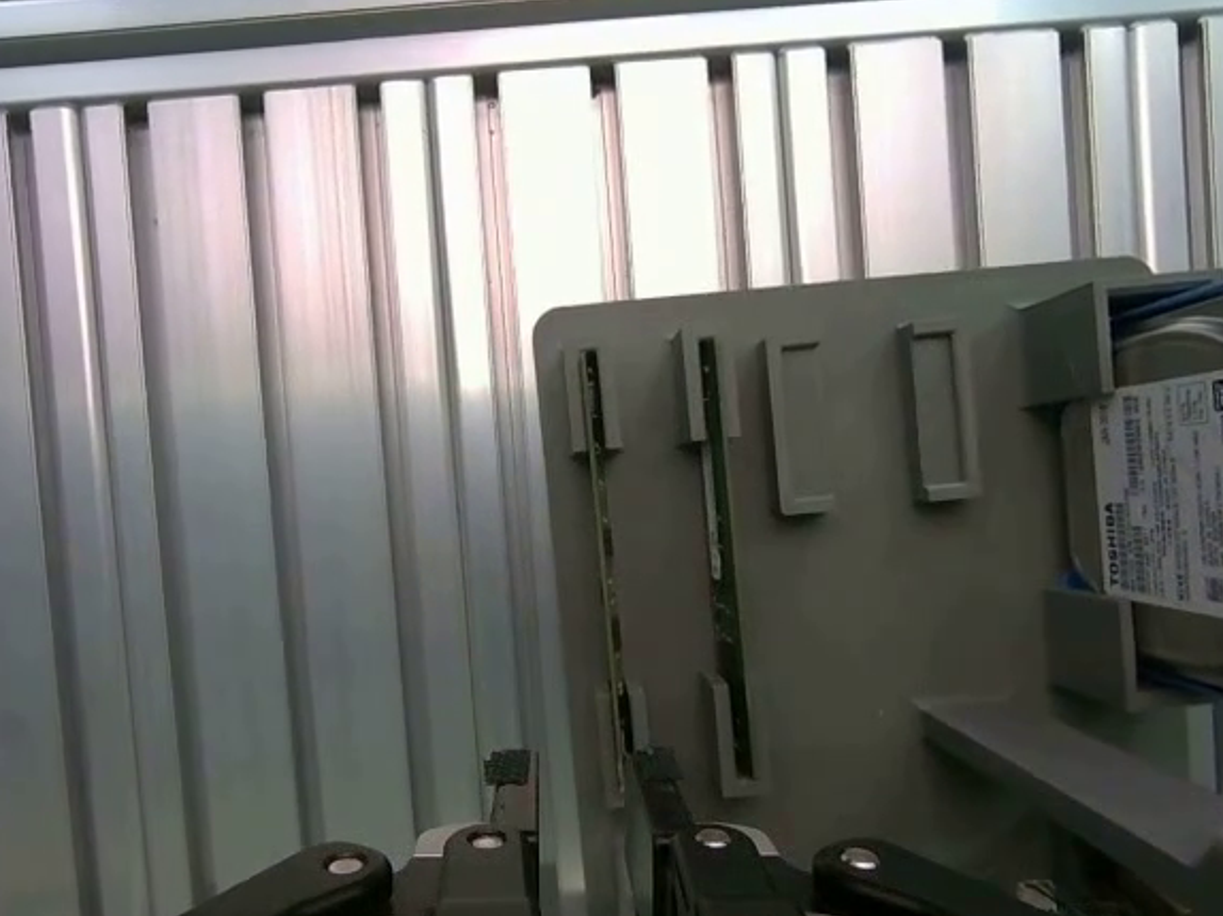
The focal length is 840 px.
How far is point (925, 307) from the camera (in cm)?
27.6
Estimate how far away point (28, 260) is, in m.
0.29
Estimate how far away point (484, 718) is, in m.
0.29
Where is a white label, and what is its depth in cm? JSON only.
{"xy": [1164, 435], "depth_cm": 22.3}
